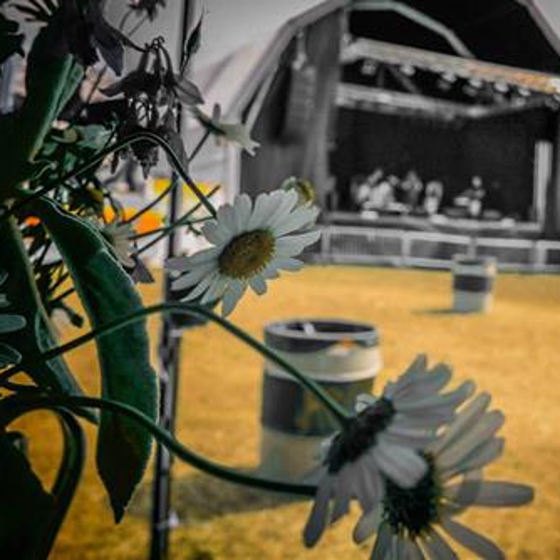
Q1. The green flower stem at 186,309 is how far from pixel 254,212 in metres? Just the number.
A1. 0.046

Q2. The white daisy flower at 384,443 to the green leaf at 113,351, how far in metres? Just the number.
A2. 0.094

Q3. need distance pixel 213,269 to pixel 111,441
Answer in metres. Just the number.
A3. 0.060

Q4. Could you estimate how far the white daisy flower at 384,443 is from the camera in metres? Just the number.
A4. 0.227

Q5. Distance from camera: which is greater, pixel 213,269 or the green flower stem at 186,309?
A5. pixel 213,269

